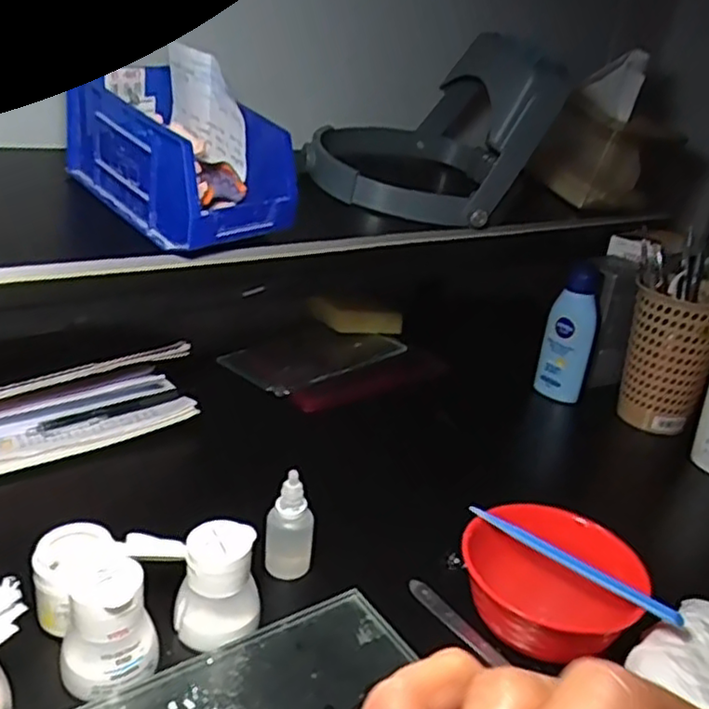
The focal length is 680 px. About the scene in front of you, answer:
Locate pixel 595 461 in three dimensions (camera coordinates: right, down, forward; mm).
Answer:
(259, 115, 732)

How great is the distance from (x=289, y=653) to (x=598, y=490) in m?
0.453

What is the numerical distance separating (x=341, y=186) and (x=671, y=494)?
17.37 inches

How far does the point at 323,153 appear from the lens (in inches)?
25.70

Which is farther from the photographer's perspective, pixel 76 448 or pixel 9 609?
pixel 76 448

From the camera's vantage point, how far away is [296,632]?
40.9 cm

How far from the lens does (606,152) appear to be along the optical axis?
76.3 centimetres

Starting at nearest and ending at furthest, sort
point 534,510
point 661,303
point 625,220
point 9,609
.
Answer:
point 9,609
point 534,510
point 661,303
point 625,220

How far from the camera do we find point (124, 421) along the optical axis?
1.933ft

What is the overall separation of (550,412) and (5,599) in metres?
0.582

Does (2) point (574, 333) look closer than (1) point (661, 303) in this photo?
No

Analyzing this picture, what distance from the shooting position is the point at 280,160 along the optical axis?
0.511 meters

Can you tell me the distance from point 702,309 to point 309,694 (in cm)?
49.0

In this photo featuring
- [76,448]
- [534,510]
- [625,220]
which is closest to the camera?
[534,510]

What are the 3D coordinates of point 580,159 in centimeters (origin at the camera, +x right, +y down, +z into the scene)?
(26.0, -22.5, 78.5)

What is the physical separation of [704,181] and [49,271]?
97.9 centimetres

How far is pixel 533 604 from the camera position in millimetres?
433

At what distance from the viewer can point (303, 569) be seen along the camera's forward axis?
0.460 metres

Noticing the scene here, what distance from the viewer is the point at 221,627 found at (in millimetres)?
402

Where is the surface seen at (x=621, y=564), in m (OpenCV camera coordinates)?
(0.170, 0.134, 0.435)

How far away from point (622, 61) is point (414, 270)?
1.098 feet

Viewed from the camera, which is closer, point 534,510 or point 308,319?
point 534,510

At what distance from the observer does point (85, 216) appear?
568 millimetres
